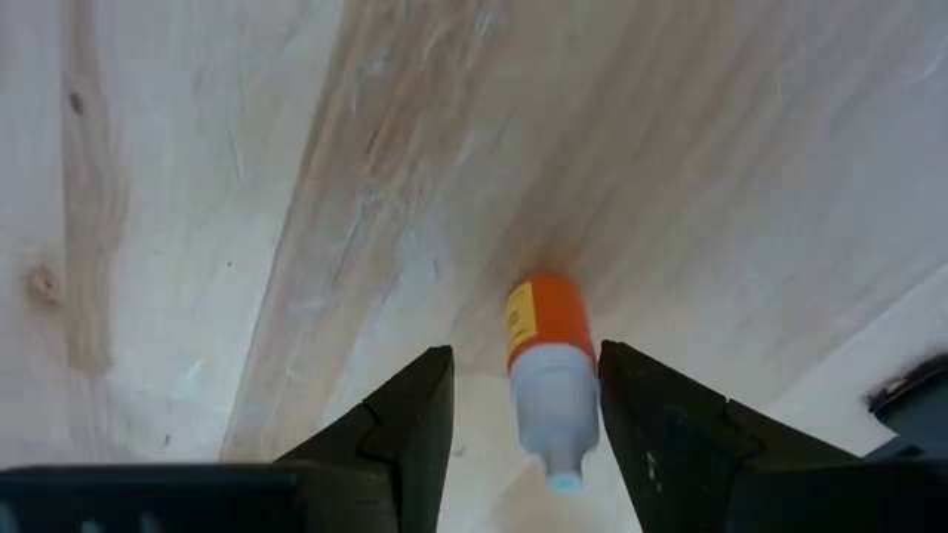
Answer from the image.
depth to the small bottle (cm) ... 9.5
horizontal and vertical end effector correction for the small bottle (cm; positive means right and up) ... (+0.5, +0.8)
